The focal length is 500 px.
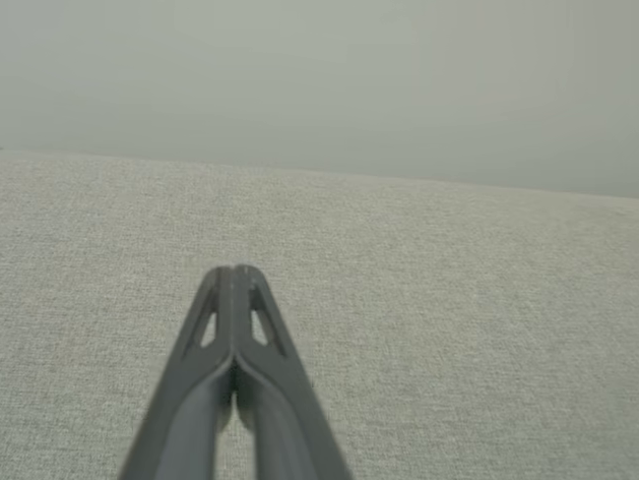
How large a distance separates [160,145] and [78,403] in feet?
1.717

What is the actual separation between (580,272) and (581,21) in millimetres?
407

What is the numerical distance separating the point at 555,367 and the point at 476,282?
7.1 cm

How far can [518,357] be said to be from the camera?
0.972 feet

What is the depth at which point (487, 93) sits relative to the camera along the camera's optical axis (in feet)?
2.263

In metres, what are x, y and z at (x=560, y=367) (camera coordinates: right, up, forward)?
(0.129, -0.070, 0.297)

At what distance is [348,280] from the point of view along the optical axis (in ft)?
1.061

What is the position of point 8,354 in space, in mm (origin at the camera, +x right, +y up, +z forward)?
(-155, -58, 222)

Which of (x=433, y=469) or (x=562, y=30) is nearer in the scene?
(x=433, y=469)

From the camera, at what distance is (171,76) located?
0.623 meters

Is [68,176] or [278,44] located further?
[278,44]

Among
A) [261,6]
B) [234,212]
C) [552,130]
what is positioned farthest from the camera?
[552,130]

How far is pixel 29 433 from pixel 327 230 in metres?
0.237

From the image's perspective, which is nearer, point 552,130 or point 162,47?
point 162,47

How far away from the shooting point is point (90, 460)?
192mm

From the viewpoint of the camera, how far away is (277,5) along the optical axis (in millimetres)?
590

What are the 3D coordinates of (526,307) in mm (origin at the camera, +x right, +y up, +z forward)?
(125, -42, 335)

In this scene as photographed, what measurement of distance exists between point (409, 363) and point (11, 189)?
0.312 meters

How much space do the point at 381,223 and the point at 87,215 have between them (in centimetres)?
22.0

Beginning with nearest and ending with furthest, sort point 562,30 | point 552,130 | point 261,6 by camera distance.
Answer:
point 261,6 < point 562,30 < point 552,130

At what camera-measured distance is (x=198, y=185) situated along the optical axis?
403mm

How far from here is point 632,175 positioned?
2.592 feet

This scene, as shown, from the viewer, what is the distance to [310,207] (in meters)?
0.396
